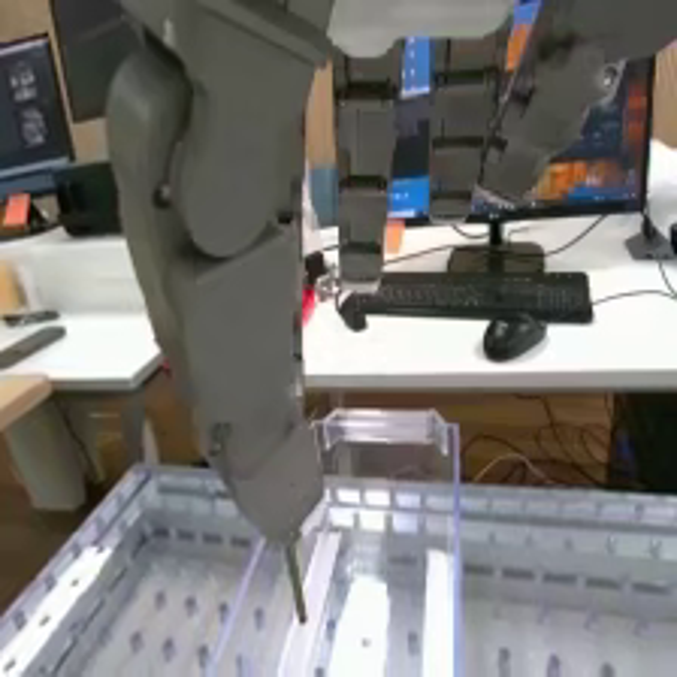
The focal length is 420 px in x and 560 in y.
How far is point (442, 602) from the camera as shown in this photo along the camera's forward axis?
24.7cm

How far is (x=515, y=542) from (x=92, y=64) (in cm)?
133.0

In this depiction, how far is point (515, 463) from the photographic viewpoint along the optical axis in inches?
60.35

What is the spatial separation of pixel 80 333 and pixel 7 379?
225 millimetres

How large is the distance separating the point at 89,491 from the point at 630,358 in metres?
1.970

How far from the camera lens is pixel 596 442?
155.6cm

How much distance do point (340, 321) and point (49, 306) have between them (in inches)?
32.83

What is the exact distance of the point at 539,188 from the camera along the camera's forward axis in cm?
83.6

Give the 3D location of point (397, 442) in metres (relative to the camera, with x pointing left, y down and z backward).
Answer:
(-0.039, 0.057, -0.298)

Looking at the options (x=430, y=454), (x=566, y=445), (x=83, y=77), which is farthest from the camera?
(x=566, y=445)

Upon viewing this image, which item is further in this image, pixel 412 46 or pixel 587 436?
pixel 587 436

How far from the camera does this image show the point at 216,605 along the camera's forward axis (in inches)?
11.31

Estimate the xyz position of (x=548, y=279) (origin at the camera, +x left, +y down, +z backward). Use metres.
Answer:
(-0.385, -0.081, -0.772)

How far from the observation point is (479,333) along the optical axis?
0.676 metres

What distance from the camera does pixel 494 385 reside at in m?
0.587

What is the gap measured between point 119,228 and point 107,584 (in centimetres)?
87.6

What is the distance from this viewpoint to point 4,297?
3.502 feet

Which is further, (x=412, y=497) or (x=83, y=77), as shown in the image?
(x=83, y=77)

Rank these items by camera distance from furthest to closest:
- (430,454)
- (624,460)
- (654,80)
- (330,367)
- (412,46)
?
(624,460), (412,46), (654,80), (330,367), (430,454)

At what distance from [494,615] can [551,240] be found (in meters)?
0.902

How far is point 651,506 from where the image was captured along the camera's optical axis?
0.289 meters

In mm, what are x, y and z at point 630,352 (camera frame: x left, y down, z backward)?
(-399, 16, -571)

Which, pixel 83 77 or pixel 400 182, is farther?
pixel 83 77
